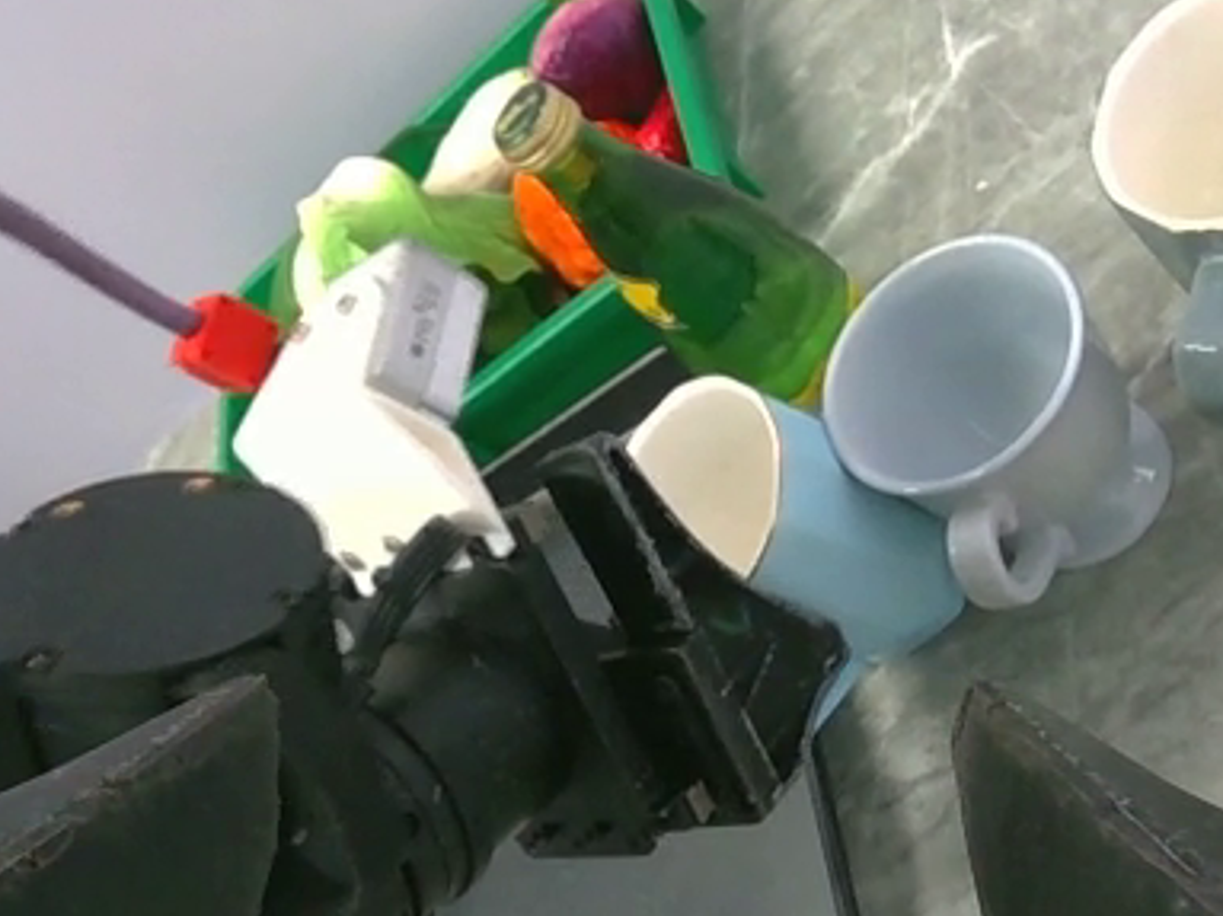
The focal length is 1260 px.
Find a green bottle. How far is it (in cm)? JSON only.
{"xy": [752, 307], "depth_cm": 45.8}
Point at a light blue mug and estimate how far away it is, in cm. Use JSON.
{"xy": [745, 467], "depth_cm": 39.6}
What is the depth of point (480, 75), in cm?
72.7
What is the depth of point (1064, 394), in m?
0.345
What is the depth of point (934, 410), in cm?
41.4
